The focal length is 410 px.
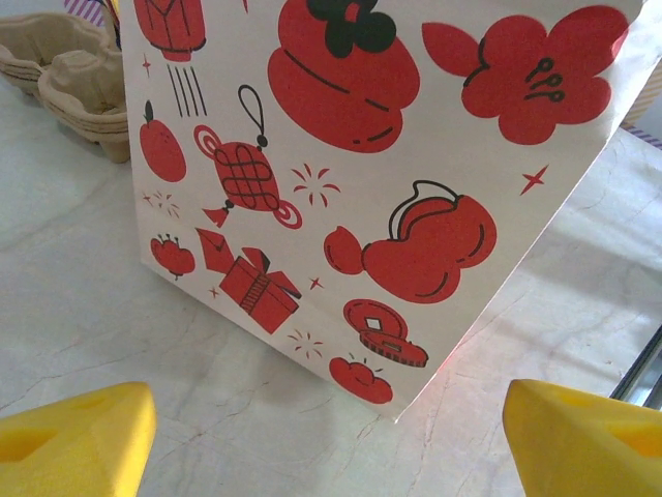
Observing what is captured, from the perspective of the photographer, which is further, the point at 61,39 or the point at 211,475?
the point at 61,39

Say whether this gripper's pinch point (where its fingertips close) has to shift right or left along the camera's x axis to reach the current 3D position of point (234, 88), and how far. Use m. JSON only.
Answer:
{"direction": "left", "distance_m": 0.039}

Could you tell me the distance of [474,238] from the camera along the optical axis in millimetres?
153

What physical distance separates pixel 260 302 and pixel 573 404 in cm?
18.8

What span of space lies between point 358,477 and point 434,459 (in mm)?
50

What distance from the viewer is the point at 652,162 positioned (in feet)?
1.753

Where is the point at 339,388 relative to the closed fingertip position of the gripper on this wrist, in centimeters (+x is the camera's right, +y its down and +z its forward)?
(0.9, 5.7, 17.7)

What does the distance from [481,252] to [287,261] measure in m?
0.101

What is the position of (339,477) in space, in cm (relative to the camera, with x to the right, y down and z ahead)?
(0.9, 13.3, 23.5)

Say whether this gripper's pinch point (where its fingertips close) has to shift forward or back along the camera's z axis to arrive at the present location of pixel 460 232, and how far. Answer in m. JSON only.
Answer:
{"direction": "forward", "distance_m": 0.062}

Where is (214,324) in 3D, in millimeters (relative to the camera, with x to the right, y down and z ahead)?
(-78, 53, 287)

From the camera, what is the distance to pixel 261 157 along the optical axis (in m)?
0.188

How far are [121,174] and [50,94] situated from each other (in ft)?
0.271

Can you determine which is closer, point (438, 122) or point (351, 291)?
point (438, 122)

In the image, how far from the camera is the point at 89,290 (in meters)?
0.289

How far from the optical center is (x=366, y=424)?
0.257 metres

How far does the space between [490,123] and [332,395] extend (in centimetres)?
19.9

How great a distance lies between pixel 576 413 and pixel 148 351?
25.6cm

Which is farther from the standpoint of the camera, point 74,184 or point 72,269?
point 74,184

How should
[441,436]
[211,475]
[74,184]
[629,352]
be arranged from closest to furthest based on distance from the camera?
[211,475]
[441,436]
[629,352]
[74,184]

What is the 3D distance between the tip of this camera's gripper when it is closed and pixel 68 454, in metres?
0.051

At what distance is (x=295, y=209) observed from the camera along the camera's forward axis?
19.7 centimetres

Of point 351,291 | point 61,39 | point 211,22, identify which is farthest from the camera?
point 61,39

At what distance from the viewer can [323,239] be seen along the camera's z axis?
0.198 m

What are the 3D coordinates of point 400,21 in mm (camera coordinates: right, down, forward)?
(23, -69, 122)

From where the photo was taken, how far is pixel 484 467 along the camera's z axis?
0.822 ft

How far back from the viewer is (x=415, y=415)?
266mm
